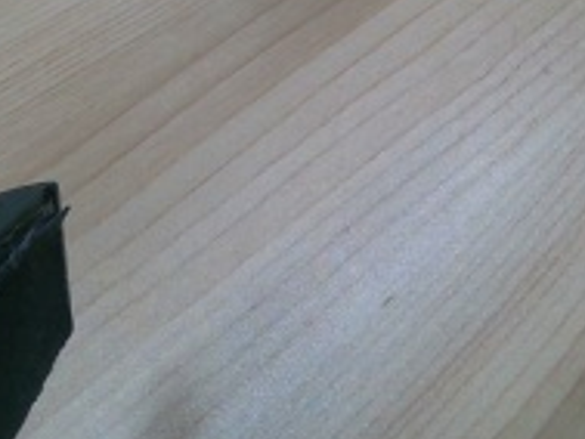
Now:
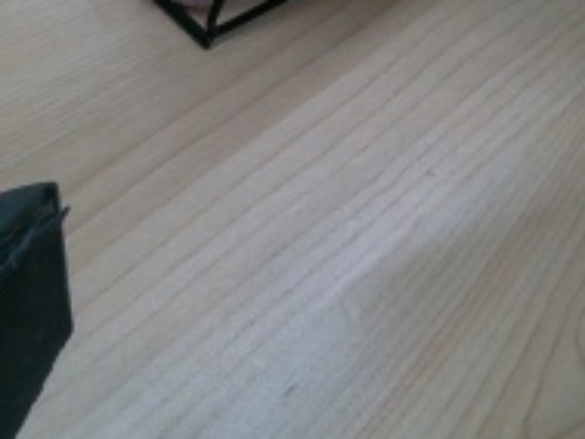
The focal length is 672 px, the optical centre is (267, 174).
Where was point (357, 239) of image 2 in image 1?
[463, 142]
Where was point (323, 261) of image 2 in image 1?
[425, 165]
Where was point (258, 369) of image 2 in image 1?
[353, 277]
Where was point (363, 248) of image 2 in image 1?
[470, 152]
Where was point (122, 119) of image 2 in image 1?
[207, 12]
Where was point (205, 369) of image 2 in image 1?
[297, 275]
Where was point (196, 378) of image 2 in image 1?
[288, 284]
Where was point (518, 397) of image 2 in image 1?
out of view
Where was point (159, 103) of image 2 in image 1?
out of view
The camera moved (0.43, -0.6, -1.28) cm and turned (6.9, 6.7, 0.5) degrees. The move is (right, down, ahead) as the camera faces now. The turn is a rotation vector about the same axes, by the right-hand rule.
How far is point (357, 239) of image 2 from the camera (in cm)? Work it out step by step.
Match in image 1: (463, 142)
Lens distortion: small
With the camera's turn undone = (463, 142) rotated by (-6.9, -6.7, -0.5) degrees = (380, 222)
Parallax in x = 380 - 357 = 23 px
Pixels from centre = 380 - 267 = 113 px
Depth = (focal length * move right - pixels from centre * move ahead) / parallax = (672 * 0.43 - 113 * (-1.28)) / 23 = (288.96 - (-144.64)) / 23 = 433.6 / 23 = 18.9 cm
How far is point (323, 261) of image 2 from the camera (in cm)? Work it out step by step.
Match in image 1: (425, 165)
Lens distortion: small
With the camera's turn undone = (425, 165) rotated by (-6.9, -6.7, -0.5) degrees = (345, 245)
Parallax in x = 345 - 323 = 22 px
Pixels from centre = 345 - 267 = 78 px
Depth = (focal length * move right - pixels from centre * move ahead) / parallax = (672 * 0.43 - 78 * (-1.28)) / 22 = (288.96 - (-99.84)) / 22 = 388.8 / 22 = 17.7 cm
